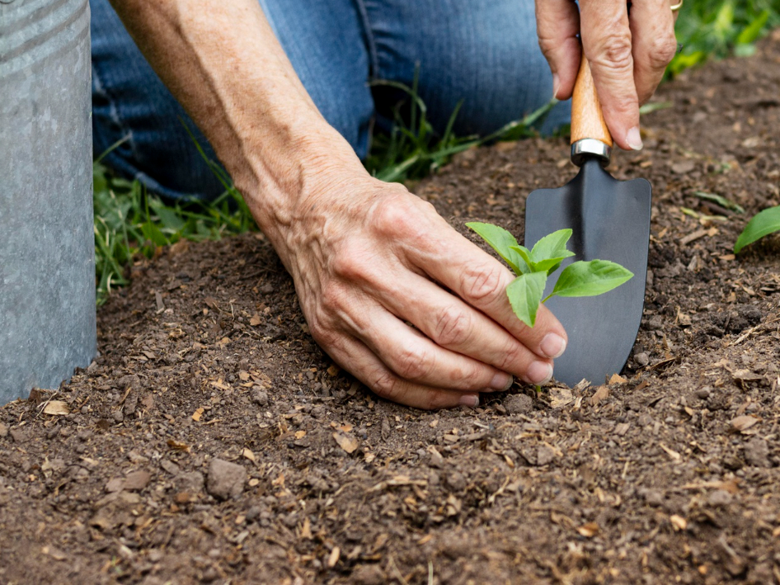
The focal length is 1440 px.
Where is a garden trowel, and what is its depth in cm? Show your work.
Position in the image: (596, 238)
Edges: (584, 59), (601, 381)
Size in pixels = sqrt((601 - 584)**2 + (381 - 59)**2) = 322 px
Actual size ~ 17.8 cm
Distance = focal length * actual size / size in pixels = 1440 * 17.8 / 322 = 79.6 cm
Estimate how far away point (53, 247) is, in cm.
69.7
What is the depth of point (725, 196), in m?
0.896
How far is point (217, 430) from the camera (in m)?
0.707
